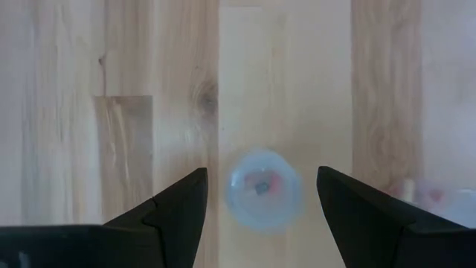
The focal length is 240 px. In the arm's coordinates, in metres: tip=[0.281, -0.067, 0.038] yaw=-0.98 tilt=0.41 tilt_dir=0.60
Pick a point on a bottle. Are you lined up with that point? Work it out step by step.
Bottle: pixel (263, 188)
Where the gripper would land: (256, 170)
Error right in the image ≈ 0.005 m
Error up in the image ≈ -0.012 m
Image right, in the arm's axes = (cos(yaw), sin(yaw)) = (cos(-0.98), sin(-0.98)) = (0.557, -0.830)
Image up, in the arm's axes = (-sin(yaw), cos(yaw)) = (0.830, 0.557)
Move = error right × image right + error up × image up = 0.005 × (0.557, -0.830) + (-0.012) × (0.830, 0.557) = (-0.007, -0.011) m
Goal = tip + move = (0.281, -0.067) + (-0.007, -0.011) = (0.274, -0.078) m
Length of the move = √((-0.007)² + (-0.011)²) = 0.013 m
Lined up (within 0.02 m)? 0.013 < 0.02, so yes
